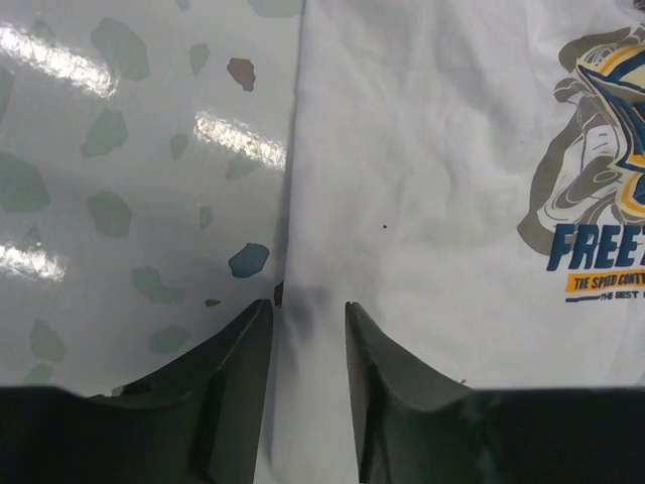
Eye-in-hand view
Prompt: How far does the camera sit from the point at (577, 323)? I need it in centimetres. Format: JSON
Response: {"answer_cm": 24.1}

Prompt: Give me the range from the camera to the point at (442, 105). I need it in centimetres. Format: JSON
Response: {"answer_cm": 16.6}

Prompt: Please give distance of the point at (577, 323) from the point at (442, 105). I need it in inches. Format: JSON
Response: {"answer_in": 6.6}

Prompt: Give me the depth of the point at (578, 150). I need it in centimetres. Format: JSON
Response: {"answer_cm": 20.5}

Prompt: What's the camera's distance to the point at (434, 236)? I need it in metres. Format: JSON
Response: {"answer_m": 0.181}

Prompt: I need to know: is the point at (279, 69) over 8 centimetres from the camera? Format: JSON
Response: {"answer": true}

